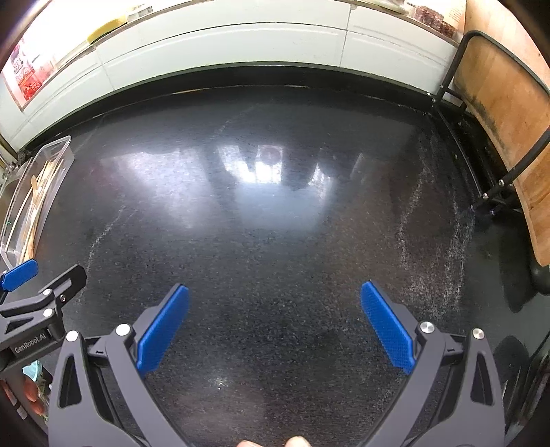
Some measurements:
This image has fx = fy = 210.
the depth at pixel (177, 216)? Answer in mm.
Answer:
175 mm, roughly.
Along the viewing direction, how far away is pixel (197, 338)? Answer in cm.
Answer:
It's about 13.7 cm away.
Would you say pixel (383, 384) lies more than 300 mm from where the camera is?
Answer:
Nope.
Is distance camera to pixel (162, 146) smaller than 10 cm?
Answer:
Nope.
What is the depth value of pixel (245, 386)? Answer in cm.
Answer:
It's 12.4 cm away.
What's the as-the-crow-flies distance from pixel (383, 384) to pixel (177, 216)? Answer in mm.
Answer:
Roughly 230 mm in a straight line.
